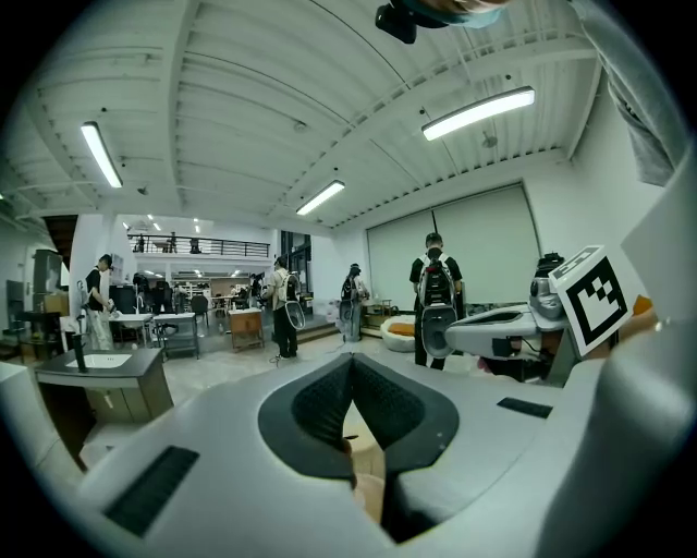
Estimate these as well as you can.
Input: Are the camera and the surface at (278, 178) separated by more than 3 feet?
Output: yes
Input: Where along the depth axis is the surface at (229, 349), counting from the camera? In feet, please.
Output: roughly 9.2 feet
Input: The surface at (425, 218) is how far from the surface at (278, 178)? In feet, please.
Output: roughly 9.8 feet
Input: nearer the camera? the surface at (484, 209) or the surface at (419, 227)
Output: the surface at (484, 209)
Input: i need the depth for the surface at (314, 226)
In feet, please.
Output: roughly 14.8 feet
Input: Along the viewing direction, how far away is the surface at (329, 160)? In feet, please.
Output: roughly 7.0 feet
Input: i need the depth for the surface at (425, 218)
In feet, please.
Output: roughly 10.6 feet
